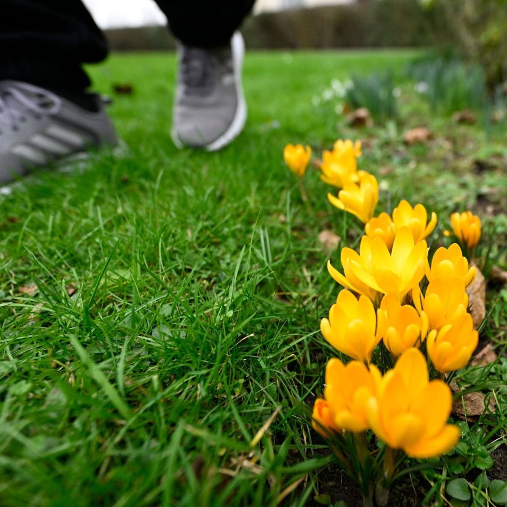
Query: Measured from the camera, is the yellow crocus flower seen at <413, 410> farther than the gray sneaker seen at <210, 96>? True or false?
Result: False.
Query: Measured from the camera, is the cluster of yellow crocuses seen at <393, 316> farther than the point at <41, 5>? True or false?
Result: False.
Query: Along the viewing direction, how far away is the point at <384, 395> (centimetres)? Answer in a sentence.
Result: The point at <384, 395> is at a depth of 22.4 centimetres.
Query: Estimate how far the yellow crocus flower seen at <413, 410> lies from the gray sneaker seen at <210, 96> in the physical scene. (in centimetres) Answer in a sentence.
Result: The actual distance between the gray sneaker seen at <210, 96> and the yellow crocus flower seen at <413, 410> is close to 54.2 centimetres.
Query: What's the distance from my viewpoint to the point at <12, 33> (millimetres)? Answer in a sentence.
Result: Relative to the camera, the point at <12, 33> sits at a depth of 548 millimetres.
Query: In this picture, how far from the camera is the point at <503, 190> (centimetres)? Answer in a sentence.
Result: The point at <503, 190> has a depth from the camera of 59.0 centimetres.
